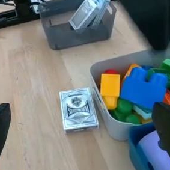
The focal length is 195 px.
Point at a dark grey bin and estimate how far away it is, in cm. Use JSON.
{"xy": [75, 33], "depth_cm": 51.6}
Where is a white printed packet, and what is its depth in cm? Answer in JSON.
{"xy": [78, 110], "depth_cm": 38.4}
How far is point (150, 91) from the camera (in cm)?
30.6
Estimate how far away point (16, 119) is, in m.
0.408
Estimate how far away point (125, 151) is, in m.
0.337
